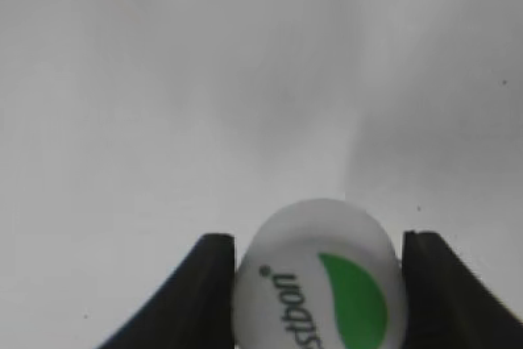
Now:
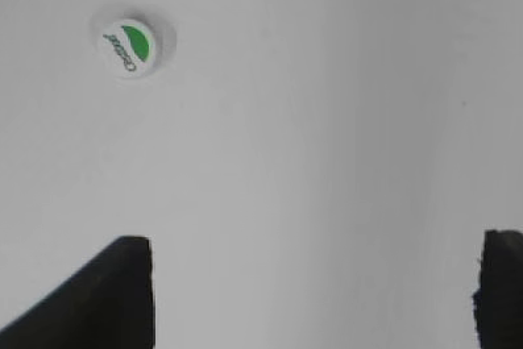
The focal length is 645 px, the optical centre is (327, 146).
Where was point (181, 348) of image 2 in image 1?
out of view
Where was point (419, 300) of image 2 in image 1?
out of view
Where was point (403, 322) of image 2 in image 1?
out of view
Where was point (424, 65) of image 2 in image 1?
out of view
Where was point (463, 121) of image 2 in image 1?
out of view
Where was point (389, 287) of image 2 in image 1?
out of view
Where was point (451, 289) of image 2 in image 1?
out of view
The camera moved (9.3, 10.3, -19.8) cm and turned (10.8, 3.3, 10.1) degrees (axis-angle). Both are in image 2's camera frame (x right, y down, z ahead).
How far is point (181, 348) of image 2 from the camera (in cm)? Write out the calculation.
Match in image 1: out of view, so can't triangulate
Depth: about 36.1 cm
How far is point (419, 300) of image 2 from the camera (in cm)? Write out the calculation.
Match in image 1: out of view, so can't triangulate
Depth: about 36.4 cm
